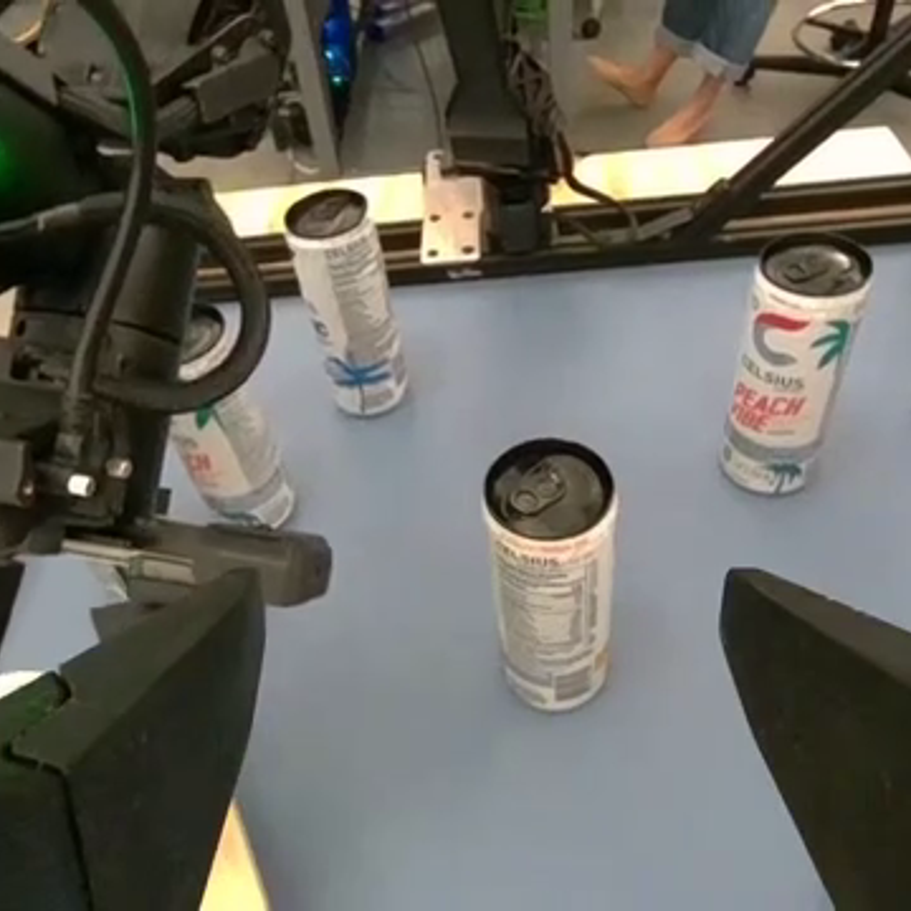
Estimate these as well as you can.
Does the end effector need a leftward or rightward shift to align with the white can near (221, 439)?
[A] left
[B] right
[A]
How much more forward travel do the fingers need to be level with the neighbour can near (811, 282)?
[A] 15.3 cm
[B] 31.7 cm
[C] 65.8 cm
[B]
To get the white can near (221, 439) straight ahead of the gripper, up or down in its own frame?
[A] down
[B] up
[A]
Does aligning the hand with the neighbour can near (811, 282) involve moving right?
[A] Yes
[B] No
[A]
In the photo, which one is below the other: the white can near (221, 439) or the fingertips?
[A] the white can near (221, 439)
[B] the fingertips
[B]
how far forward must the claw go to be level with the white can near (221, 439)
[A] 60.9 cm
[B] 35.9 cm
[B]
